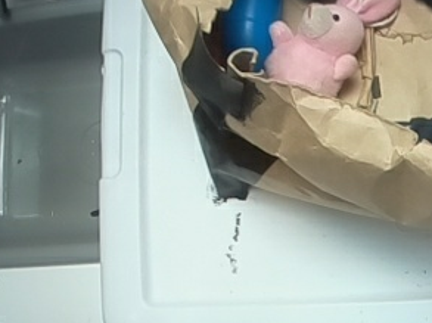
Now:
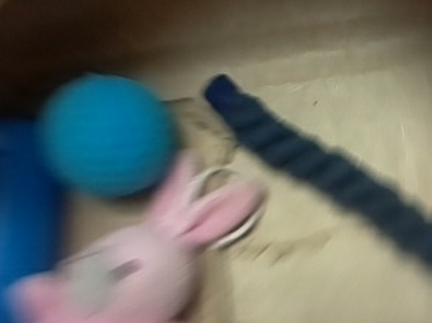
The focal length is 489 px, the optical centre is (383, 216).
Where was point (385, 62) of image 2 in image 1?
out of view
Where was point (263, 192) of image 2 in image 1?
[399, 2]
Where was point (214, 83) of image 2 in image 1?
out of view
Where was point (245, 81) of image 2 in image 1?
out of view
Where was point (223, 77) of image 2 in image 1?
out of view
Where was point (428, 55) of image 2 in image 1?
out of view
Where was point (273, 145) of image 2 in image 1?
out of view
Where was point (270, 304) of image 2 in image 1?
[399, 65]
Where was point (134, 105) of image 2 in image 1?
out of view
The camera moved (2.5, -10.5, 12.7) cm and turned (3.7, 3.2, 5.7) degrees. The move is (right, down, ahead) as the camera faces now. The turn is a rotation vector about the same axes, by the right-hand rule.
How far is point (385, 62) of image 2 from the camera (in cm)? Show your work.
Same point in image 1: out of view, so can't triangulate
Depth by eye ≈ 19.2 cm
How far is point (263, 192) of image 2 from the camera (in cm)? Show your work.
Same point in image 1: (399, 2)
Lens distortion: small
With the camera's turn undone = (399, 2) rotated by (-3.7, -3.2, -5.7) degrees = (352, 39)
Shift in y = 39 - 192 = -153 px
Pixels from centre = 39 - 216 = -177 px
Depth = (focal length · move down - pixels from centre · move ahead) / shift = (489 · (-10.5) - (-177) · 12.7) / (-153) = (-5134.5 - (-2247.9)) / (-153) = -2886.6 / (-153) = 18.9 cm
